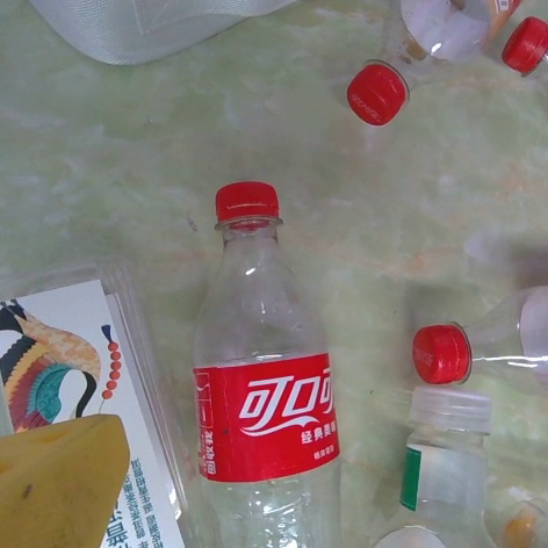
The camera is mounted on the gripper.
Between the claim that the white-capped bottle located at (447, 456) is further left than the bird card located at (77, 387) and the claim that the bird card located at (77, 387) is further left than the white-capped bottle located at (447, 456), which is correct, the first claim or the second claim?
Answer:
the second claim
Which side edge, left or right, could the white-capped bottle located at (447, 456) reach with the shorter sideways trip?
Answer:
right
